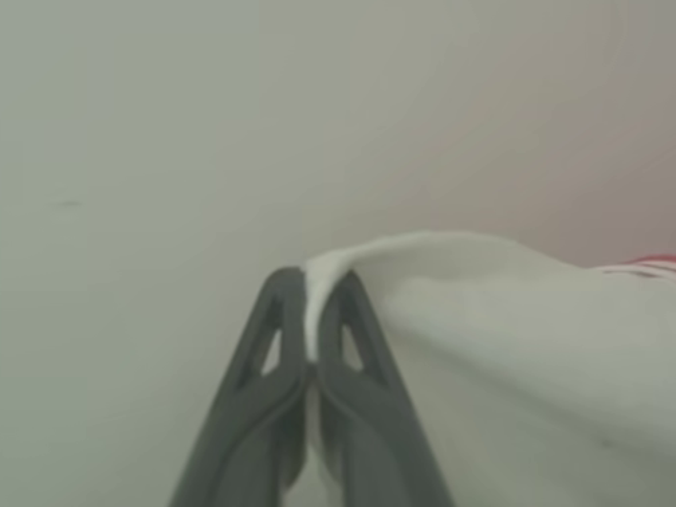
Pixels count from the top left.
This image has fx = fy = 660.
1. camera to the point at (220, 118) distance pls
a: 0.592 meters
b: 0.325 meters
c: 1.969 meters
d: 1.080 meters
b
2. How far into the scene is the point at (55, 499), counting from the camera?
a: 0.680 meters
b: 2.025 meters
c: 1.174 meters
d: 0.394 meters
d
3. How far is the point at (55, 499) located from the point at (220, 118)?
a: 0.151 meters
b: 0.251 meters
b
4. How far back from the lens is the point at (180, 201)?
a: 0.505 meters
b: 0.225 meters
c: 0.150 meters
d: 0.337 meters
d
